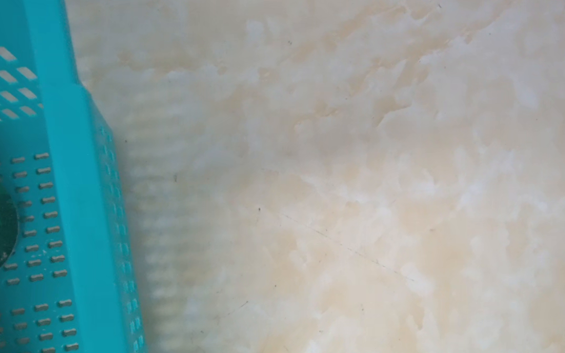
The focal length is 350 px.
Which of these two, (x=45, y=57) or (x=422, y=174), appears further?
(x=422, y=174)

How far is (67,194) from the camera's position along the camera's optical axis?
0.443ft

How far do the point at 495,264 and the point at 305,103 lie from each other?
16.1 centimetres

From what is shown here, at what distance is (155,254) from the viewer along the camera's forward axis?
23.4 centimetres

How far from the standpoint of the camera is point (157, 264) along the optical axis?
0.764 ft

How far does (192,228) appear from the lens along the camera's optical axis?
235 mm

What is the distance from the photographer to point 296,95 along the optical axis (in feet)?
0.798

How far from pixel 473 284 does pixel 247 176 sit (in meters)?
0.164

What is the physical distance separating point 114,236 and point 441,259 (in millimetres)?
192

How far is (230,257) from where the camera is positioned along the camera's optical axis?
231 millimetres

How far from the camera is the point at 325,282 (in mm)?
225

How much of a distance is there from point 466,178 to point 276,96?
0.447 ft

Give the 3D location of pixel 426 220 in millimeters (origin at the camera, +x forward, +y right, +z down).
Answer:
(227, 96, 28)

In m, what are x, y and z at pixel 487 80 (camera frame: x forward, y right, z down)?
(0.238, 0.138, -0.059)

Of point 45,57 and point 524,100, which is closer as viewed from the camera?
point 45,57

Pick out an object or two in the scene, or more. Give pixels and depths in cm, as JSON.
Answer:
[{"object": "table", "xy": [356, 172], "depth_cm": 23.4}]

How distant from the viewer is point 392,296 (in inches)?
8.71

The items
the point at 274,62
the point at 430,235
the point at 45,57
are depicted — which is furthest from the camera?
the point at 274,62
